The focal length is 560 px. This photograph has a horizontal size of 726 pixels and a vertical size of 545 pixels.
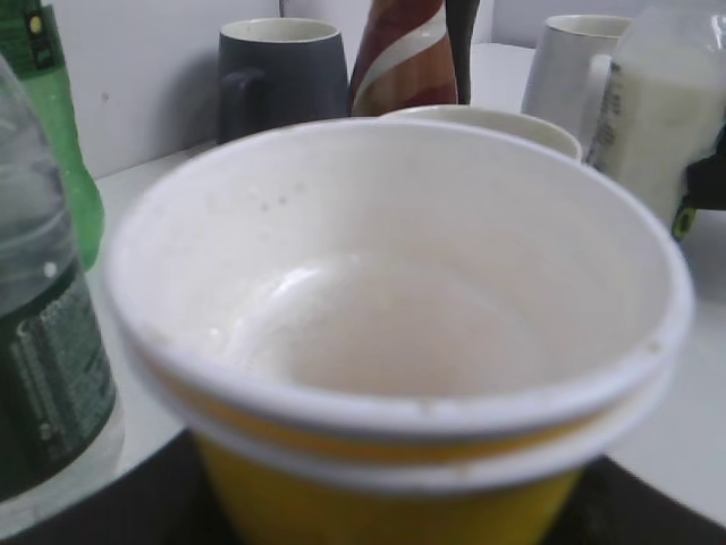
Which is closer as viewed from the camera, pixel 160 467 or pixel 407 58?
pixel 160 467

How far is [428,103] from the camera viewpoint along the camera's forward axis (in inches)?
10.74

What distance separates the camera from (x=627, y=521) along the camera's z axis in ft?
0.214

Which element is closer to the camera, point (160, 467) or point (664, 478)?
point (160, 467)

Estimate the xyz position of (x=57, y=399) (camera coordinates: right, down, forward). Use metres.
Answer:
(-0.075, 0.036, 0.138)

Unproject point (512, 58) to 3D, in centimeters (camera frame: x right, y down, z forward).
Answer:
(17.9, -23.4, 67.4)

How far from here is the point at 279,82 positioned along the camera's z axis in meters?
0.335

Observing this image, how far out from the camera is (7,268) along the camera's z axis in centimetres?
11.9

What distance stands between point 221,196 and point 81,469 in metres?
0.106

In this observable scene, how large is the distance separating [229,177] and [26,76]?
175 mm

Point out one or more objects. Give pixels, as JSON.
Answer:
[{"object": "yellow cup", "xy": [391, 329]}, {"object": "water bottle", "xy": [45, 342]}]

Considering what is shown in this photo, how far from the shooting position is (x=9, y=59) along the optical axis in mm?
209

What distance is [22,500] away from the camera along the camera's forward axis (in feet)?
0.463

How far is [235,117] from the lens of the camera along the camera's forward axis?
1.092 feet

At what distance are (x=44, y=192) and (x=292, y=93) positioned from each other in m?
0.230

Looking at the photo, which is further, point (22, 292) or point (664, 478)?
point (664, 478)

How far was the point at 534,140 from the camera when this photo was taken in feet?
0.710
